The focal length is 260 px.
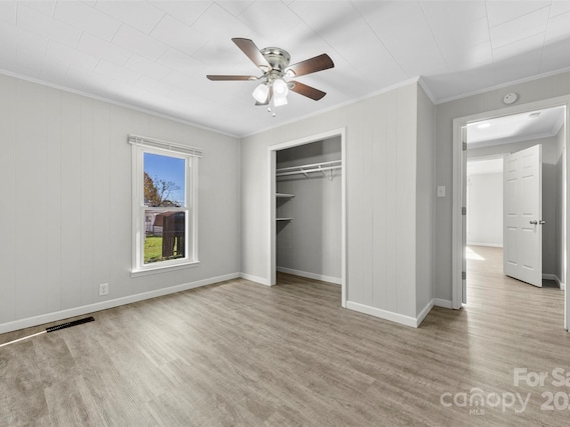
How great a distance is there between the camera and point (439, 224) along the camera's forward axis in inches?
124

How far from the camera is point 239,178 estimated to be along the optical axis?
4.76 meters

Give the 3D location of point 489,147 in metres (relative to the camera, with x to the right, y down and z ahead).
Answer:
(4.19, -1.35, 5.11)

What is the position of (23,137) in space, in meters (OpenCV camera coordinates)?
(-2.65, -0.77, 2.77)

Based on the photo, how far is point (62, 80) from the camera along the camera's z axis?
2840mm

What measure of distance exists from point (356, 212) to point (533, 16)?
6.97ft

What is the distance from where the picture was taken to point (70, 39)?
7.13 ft

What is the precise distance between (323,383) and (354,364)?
34 cm

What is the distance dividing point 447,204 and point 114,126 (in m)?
4.25

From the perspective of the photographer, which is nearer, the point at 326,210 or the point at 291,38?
the point at 291,38

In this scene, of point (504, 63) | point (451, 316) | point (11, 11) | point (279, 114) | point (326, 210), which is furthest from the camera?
point (326, 210)

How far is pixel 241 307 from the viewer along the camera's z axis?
3247 mm

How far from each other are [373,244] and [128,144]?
3342 mm

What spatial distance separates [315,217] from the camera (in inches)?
183

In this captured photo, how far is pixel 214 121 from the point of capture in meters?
4.00

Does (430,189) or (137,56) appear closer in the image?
(137,56)

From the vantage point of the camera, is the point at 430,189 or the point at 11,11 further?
the point at 430,189

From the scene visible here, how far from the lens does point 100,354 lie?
7.31 feet

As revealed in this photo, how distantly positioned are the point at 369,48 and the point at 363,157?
3.79 ft

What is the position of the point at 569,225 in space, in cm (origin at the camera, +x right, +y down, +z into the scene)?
(274, 12, 237)

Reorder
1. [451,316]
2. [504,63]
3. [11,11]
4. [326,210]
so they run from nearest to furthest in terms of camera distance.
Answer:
[11,11]
[504,63]
[451,316]
[326,210]

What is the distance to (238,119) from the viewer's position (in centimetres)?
388

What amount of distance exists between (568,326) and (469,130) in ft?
10.6
